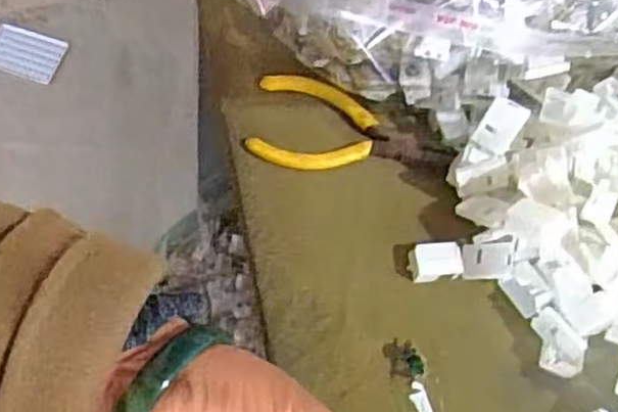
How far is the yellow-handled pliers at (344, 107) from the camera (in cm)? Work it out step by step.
Edges: (242, 141), (450, 160)
Actual size across the view ~ 11.9 cm
Size in pixels = sqrt((450 - 242)**2 + (160 - 141)**2) = 209 px
Focal length ~ 740 px
Depth = focal length * actual size / size in pixels = 740 * 11.9 / 209 = 42.1 cm
